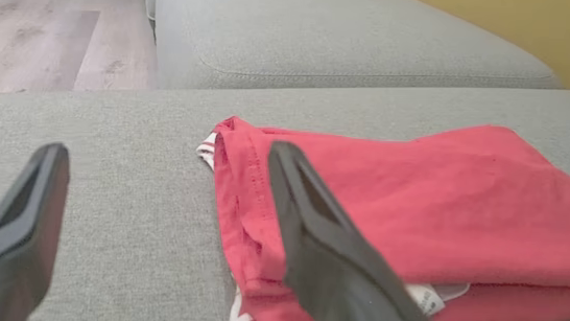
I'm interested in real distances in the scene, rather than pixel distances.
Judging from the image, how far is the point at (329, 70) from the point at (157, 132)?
Around 14.7 in

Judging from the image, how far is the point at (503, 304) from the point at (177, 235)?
Around 6.1 in

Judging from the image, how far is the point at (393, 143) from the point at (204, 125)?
Around 6.1 in

